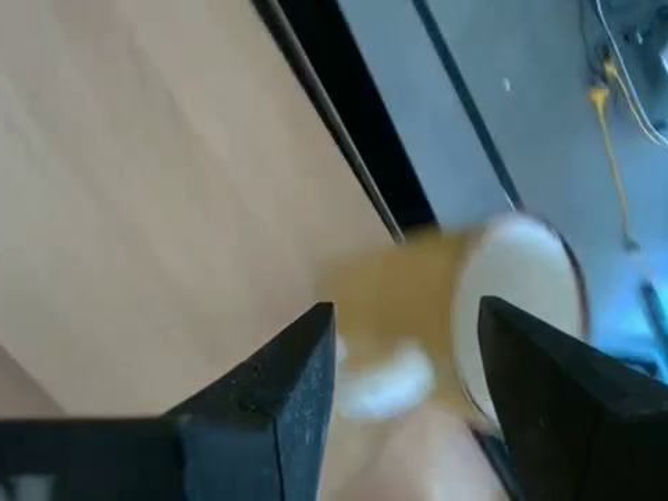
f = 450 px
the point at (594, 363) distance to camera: 69 mm
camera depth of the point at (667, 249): 2310 mm
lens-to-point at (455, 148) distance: 1337 mm
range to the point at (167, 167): 228 mm
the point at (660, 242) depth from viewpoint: 2270 mm
